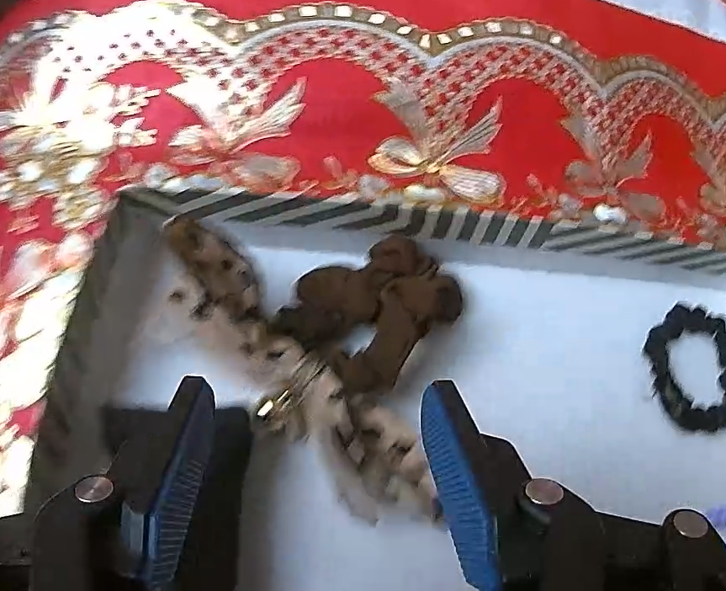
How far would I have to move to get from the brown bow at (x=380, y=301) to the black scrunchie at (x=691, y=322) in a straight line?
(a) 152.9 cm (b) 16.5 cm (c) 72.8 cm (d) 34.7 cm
b
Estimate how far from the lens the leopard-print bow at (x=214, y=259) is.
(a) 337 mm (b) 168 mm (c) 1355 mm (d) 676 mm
b
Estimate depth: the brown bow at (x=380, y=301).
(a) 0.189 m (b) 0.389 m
a
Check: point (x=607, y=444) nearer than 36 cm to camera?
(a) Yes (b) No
a
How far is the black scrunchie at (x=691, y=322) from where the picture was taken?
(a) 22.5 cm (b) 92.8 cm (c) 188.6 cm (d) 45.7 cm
a
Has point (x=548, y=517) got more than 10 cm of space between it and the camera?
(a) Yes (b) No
b
